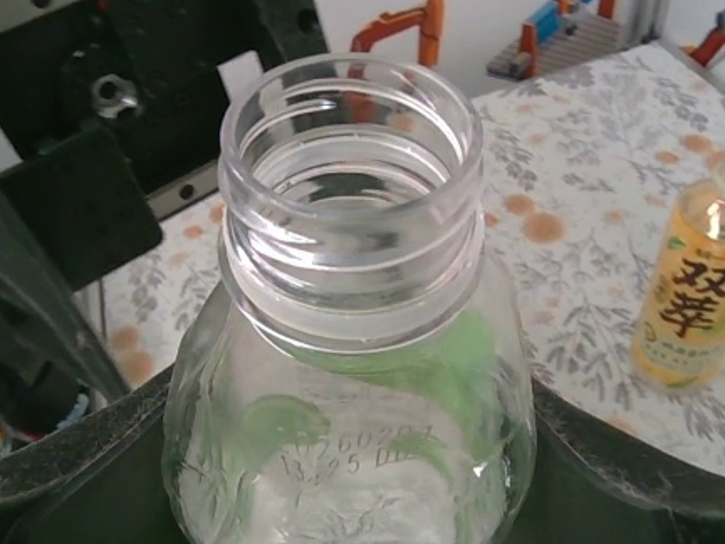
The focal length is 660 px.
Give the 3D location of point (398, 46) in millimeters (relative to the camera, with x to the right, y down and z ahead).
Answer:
(43, -270, 792)

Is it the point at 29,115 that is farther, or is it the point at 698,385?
the point at 698,385

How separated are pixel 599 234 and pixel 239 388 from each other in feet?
1.908

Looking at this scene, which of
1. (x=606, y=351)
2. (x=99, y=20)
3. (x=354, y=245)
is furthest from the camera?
(x=606, y=351)

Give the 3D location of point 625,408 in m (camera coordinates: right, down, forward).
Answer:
(0.201, 0.105, 0.504)

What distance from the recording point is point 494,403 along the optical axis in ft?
0.333

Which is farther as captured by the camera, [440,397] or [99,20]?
[99,20]

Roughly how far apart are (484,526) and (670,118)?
73.0cm

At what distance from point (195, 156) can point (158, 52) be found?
0.043 meters

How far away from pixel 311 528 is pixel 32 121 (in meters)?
0.170

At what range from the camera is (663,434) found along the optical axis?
48.7 centimetres

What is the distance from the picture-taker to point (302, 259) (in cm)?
8.3

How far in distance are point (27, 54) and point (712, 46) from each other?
2.672ft

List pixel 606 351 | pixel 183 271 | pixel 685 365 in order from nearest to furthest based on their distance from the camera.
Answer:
pixel 685 365
pixel 606 351
pixel 183 271

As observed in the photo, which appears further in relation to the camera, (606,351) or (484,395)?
(606,351)

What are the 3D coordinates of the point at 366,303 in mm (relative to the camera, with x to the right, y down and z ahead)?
(1, 4, 87)

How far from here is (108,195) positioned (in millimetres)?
216

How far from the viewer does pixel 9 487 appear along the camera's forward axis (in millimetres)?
70

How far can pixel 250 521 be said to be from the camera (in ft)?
0.311

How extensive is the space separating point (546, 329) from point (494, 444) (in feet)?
1.581

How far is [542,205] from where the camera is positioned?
660mm

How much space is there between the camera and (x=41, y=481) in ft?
0.242

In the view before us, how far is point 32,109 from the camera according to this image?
204mm
